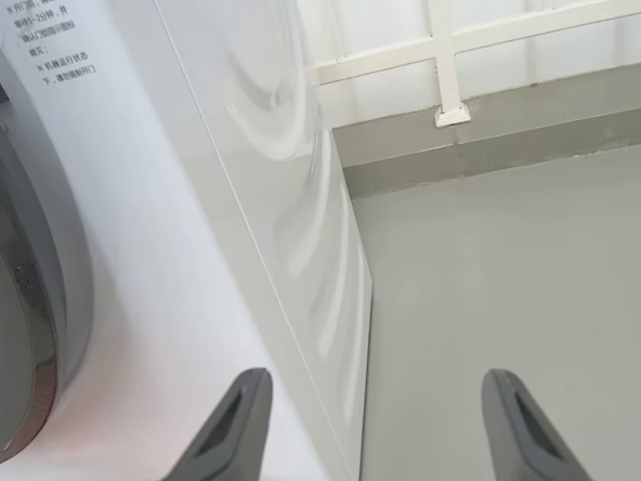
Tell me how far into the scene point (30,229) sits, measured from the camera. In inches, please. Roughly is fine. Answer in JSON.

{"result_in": 12}

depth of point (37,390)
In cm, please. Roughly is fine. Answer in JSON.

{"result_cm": 37}

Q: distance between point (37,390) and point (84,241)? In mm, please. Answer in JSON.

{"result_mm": 112}

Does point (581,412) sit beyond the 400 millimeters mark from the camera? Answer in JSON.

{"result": true}

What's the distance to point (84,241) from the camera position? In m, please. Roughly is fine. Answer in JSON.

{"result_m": 0.36}

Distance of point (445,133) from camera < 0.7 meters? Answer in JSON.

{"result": false}

